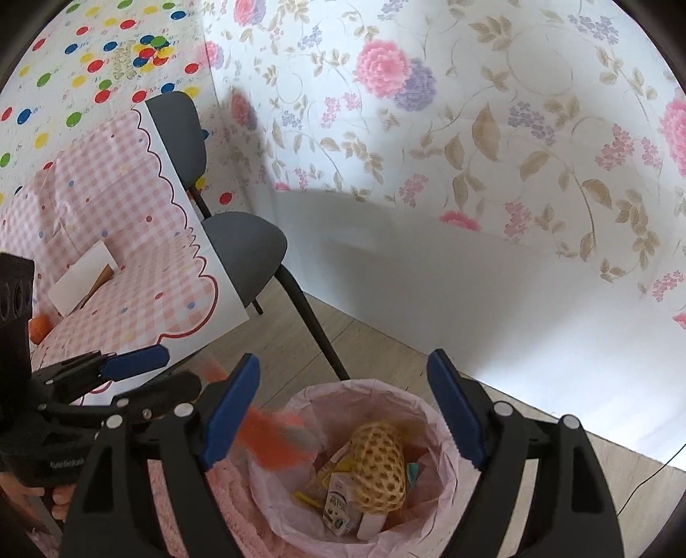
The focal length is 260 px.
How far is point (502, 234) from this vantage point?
1.183 feet

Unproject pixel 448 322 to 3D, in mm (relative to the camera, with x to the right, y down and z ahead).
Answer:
(244, 76, 568)

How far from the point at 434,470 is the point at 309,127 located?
659 millimetres

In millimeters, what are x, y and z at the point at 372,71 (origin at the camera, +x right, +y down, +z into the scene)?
(51, -364, 327)

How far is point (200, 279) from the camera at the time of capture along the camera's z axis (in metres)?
0.30

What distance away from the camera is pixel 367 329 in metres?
0.81

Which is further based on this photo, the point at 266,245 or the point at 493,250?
the point at 493,250

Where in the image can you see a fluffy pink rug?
[231, 506]

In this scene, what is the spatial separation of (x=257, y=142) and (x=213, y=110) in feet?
0.81

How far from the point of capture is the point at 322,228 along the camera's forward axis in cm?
68.5

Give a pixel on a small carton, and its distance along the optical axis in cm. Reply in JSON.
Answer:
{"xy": [339, 506], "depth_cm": 32.0}

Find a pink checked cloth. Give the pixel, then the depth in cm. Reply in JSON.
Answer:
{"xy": [128, 241], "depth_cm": 44.4}

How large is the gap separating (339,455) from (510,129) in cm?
55.6

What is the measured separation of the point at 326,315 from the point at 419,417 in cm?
59.1

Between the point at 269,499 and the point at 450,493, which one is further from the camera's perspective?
the point at 269,499

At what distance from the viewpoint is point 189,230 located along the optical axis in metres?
0.49

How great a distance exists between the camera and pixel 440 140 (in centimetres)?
34.0

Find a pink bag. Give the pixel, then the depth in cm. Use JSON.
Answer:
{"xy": [428, 412], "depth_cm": 31.1}

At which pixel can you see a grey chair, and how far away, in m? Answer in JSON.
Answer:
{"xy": [240, 248], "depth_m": 0.336}

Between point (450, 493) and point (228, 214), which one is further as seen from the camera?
point (228, 214)

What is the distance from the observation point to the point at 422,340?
0.67m

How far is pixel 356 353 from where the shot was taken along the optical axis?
2.465 ft

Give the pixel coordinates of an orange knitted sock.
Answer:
(275,438)
